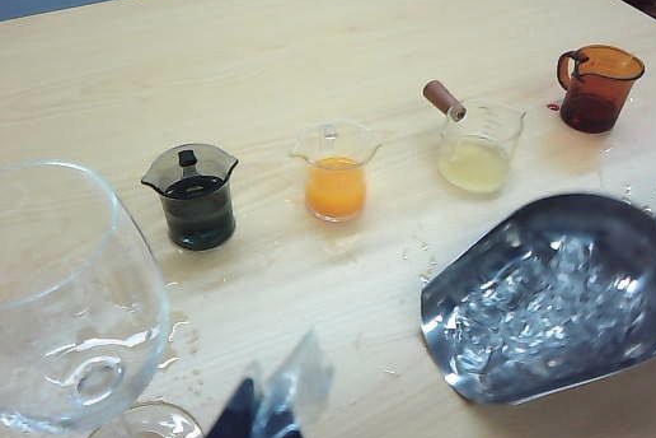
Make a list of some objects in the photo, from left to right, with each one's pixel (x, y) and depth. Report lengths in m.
black glass cup: [191, 181]; 0.413 m
glass cup with orange liquid: [336, 153]; 0.447 m
amber glass cup: [598, 80]; 0.504 m

